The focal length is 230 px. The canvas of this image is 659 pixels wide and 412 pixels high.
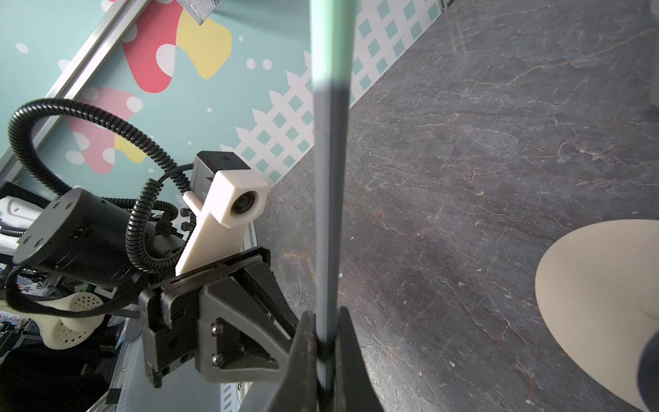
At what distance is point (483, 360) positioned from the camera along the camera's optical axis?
223 mm

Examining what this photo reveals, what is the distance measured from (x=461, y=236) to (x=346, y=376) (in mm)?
281

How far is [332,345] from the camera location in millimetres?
74

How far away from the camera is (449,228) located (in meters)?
0.30

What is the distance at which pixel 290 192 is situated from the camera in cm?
57.6

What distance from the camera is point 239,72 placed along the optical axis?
1.751ft

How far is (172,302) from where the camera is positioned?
0.14 metres

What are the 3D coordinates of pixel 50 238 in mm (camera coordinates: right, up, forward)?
(-171, -23, 144)

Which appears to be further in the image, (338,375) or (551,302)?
(551,302)

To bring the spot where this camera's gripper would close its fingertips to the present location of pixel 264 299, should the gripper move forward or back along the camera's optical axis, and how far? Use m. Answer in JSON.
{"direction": "forward", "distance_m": 0.057}

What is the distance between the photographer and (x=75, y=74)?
0.44 meters

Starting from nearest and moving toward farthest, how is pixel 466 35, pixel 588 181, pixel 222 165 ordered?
1. pixel 222 165
2. pixel 588 181
3. pixel 466 35

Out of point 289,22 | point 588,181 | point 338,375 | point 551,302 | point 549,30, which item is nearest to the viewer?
point 338,375

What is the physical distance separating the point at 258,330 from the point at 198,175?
0.10 m

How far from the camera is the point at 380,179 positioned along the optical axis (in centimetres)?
41.8

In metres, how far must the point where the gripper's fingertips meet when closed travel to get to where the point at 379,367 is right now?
0.23

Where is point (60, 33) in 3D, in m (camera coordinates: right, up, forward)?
(-0.475, 0.277, 0.413)

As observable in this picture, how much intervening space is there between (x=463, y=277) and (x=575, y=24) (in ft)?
1.27

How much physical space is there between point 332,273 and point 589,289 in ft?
0.90

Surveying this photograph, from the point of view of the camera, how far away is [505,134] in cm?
31.8

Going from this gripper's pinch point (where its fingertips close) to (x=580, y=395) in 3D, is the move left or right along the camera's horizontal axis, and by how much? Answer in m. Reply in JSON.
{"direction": "right", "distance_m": 0.200}

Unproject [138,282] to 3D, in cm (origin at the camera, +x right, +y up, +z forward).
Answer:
(-15.5, -6.5, 19.1)

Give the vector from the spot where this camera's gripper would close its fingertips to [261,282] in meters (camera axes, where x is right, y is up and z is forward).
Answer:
(-0.045, -0.003, 0.065)

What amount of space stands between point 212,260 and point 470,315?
0.854ft

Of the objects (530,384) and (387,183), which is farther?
(387,183)

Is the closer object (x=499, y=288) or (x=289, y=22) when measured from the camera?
(x=499, y=288)

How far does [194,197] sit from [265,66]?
485 mm
